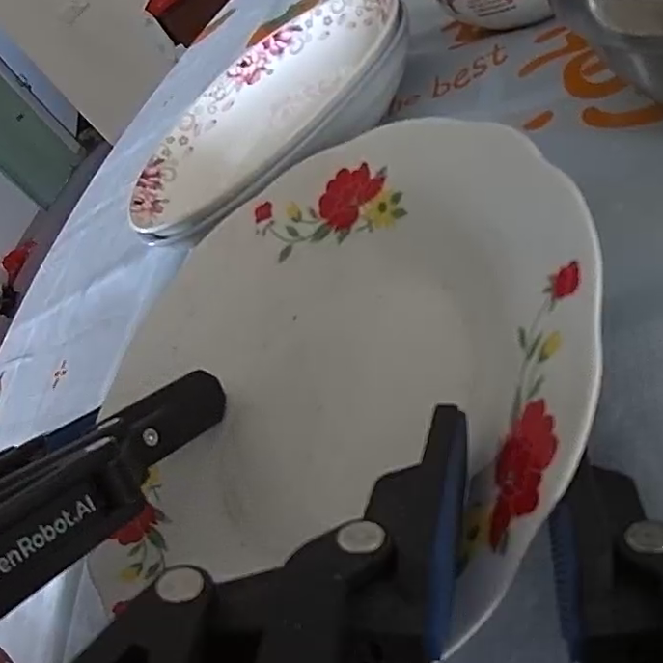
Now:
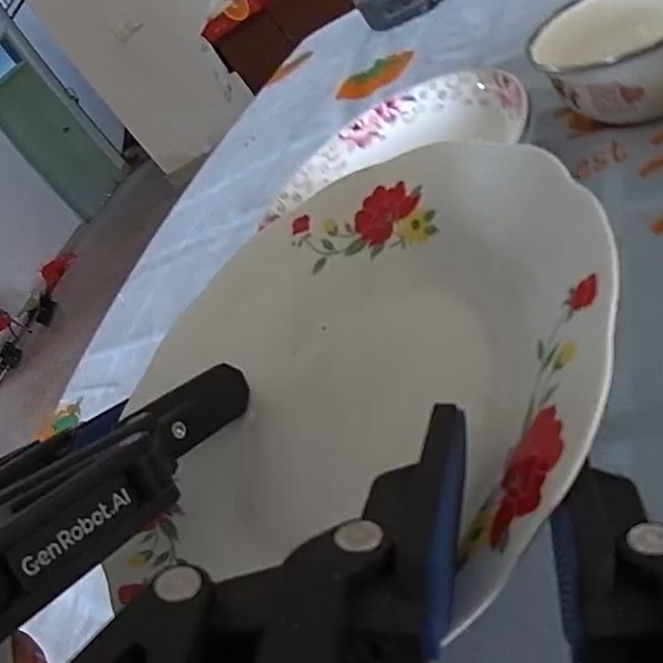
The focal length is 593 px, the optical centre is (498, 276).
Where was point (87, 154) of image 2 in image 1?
[42, 141]
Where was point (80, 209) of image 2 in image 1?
[38, 197]
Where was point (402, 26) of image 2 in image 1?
out of view
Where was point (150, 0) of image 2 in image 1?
out of view
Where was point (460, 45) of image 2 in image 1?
out of view
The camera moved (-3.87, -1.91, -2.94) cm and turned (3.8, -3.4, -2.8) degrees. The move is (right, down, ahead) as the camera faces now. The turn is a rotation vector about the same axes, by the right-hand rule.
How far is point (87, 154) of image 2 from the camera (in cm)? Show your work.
Same point in image 1: (42, 141)
Lens distortion: too large to triangulate
Depth ≈ 510.6 cm
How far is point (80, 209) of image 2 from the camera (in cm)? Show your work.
Same point in image 1: (38, 197)
Lens distortion: too large to triangulate
Depth ≈ 497.4 cm
